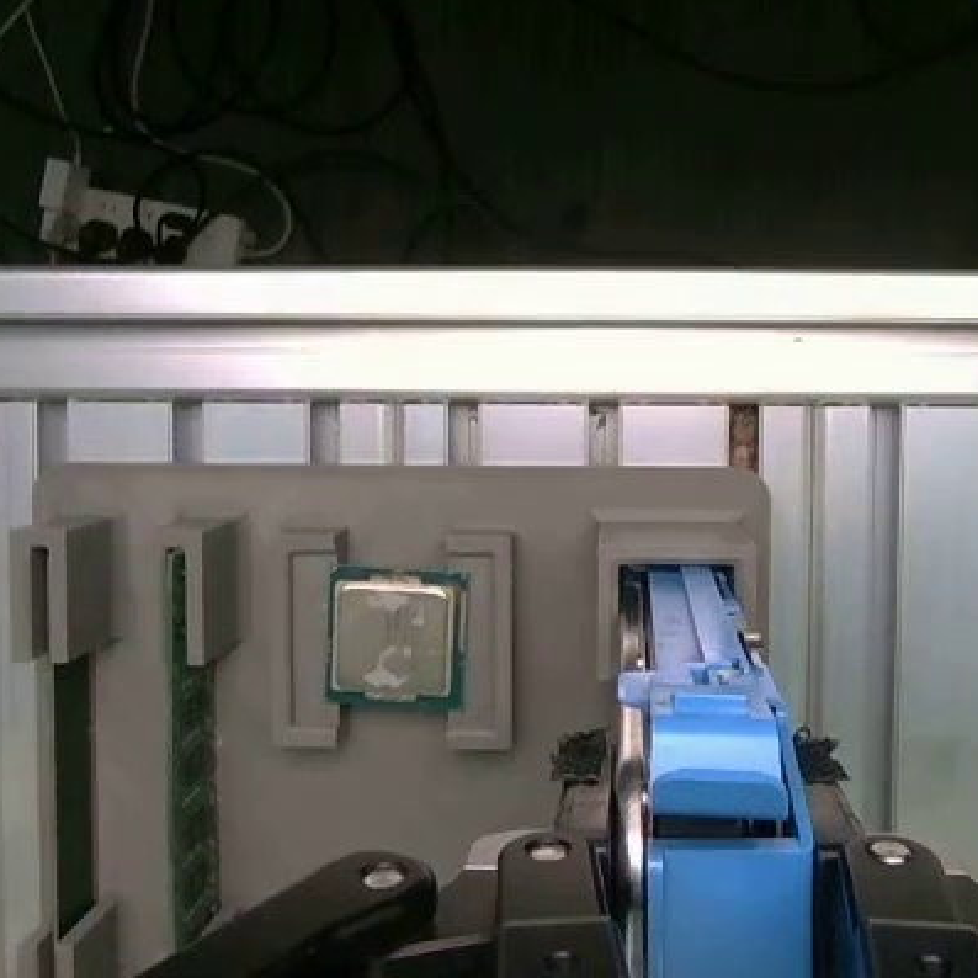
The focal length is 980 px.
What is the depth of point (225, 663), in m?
0.27
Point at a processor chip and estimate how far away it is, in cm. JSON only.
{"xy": [392, 639], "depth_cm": 26.0}
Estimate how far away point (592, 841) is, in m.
0.12
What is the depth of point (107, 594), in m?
0.27
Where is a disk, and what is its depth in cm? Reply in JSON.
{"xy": [710, 841], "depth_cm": 12.4}
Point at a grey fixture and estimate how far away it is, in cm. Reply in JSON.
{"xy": [565, 511], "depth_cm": 27.0}
